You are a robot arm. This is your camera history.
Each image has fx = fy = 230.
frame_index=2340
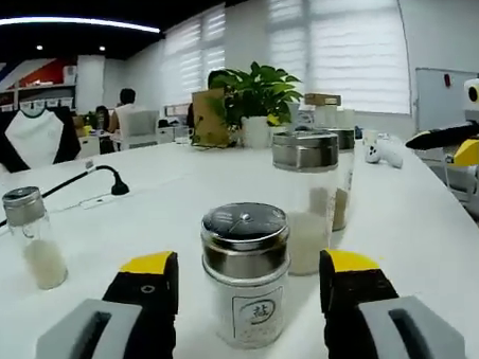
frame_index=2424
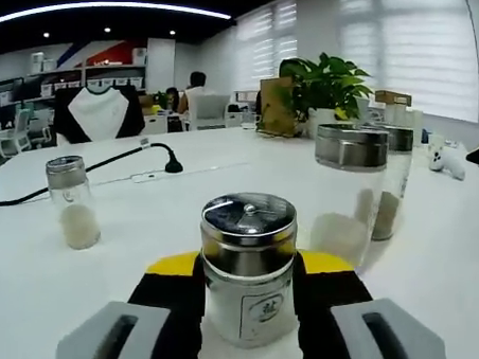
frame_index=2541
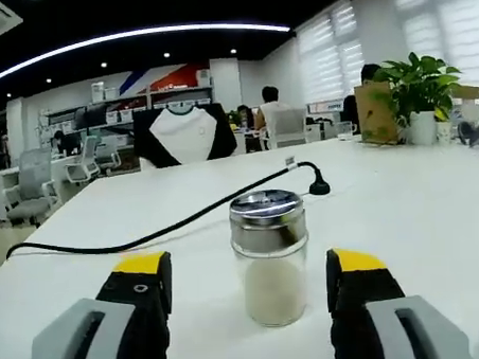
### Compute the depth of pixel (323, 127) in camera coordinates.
2.96 metres

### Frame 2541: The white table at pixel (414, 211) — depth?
0.23 metres

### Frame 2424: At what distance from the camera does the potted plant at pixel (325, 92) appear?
0.73 metres

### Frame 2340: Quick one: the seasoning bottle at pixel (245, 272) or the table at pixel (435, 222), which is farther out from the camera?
the table

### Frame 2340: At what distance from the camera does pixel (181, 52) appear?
3.32 metres

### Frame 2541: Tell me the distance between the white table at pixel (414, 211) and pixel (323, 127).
3.00 metres

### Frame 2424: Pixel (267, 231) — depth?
0.08 metres

